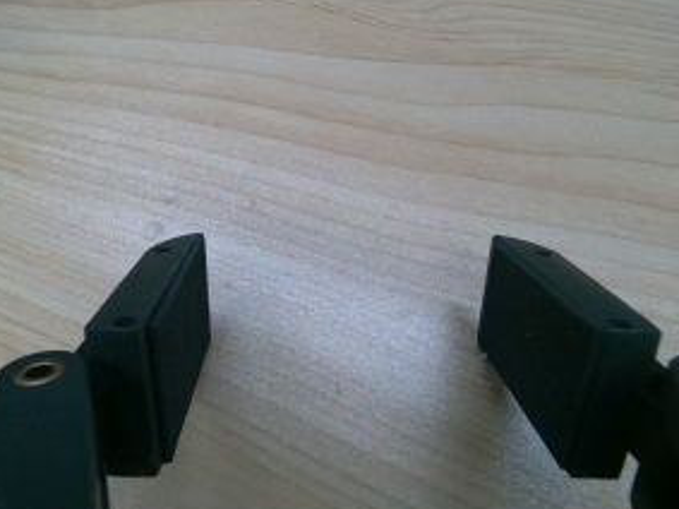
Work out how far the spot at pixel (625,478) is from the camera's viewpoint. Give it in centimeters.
About 10.1 centimeters
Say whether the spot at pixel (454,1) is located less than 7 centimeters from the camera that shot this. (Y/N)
N
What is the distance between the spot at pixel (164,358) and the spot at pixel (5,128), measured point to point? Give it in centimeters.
About 10.3 centimeters
